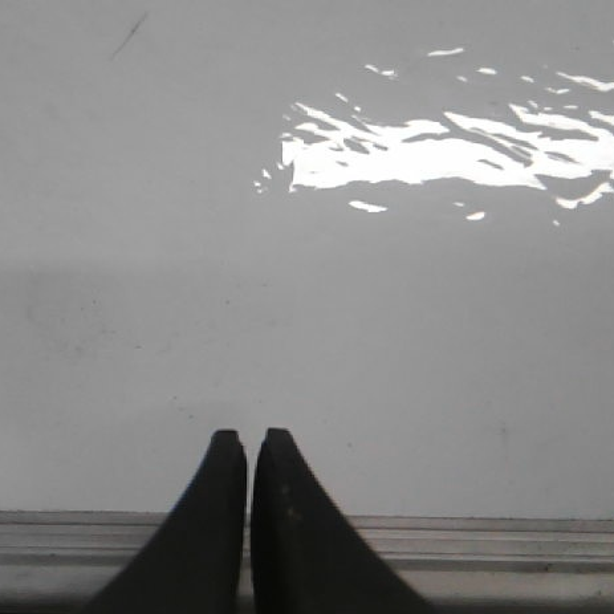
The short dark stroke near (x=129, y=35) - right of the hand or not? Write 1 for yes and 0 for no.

0

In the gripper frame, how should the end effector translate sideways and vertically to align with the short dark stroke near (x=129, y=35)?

Go 3.4 cm left and 7.5 cm up.

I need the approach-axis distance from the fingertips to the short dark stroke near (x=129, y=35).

10.9 cm more.

